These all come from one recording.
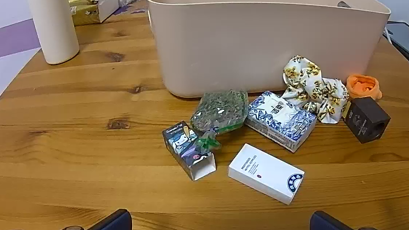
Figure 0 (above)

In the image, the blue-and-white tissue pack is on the right.
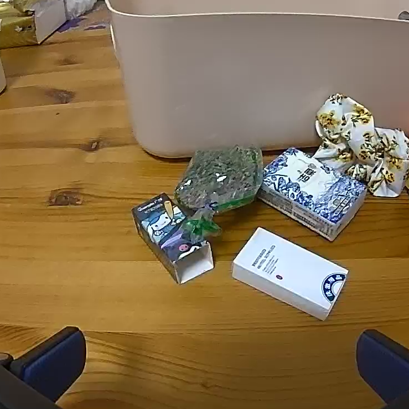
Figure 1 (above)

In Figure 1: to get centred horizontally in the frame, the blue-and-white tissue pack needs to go left.
